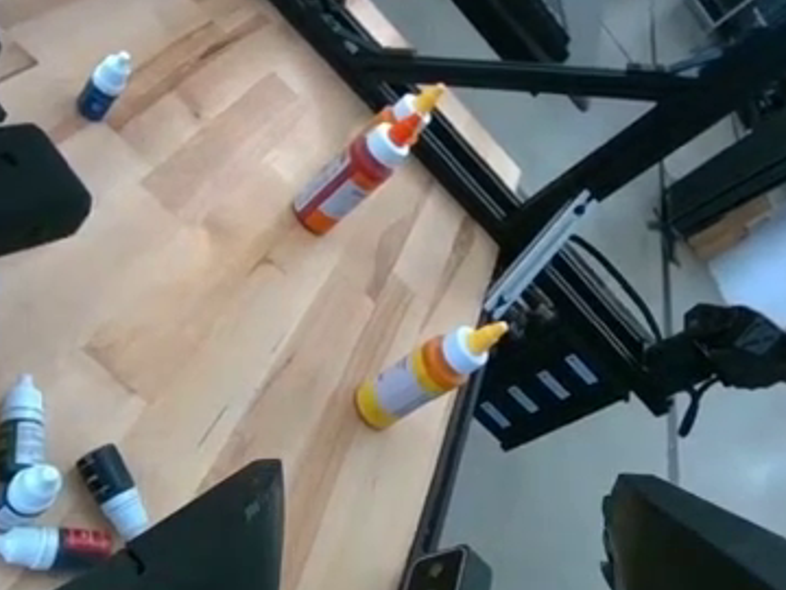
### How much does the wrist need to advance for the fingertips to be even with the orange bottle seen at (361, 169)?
That'd be 40.3 cm.

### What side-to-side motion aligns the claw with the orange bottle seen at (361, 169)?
Something like 3.0 cm left.

